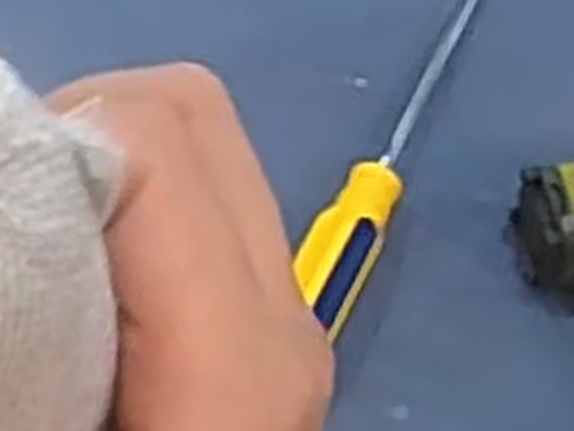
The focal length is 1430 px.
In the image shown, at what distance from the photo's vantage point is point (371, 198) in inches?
24.75

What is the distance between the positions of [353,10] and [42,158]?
0.547 metres

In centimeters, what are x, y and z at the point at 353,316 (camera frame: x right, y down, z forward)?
(2.9, 4.4, 61.9)

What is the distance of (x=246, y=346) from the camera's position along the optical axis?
0.728 ft

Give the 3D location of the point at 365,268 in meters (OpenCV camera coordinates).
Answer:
(0.034, 0.023, 0.613)

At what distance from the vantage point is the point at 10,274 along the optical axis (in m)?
0.179

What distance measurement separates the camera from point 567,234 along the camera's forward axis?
59.9 centimetres

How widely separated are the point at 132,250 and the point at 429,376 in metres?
0.394

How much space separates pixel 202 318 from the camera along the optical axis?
0.221 meters

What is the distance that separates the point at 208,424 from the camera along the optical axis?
0.221 m

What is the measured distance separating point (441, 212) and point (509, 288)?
49mm

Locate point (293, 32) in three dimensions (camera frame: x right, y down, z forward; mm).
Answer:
(3, -91, 716)

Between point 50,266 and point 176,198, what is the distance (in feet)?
0.129

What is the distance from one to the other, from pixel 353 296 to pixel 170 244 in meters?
0.379

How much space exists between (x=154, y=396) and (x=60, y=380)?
0.024m

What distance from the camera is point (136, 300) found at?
0.223m

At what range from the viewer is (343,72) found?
69.9 centimetres

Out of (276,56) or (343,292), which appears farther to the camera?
(276,56)

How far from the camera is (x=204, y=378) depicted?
221 mm
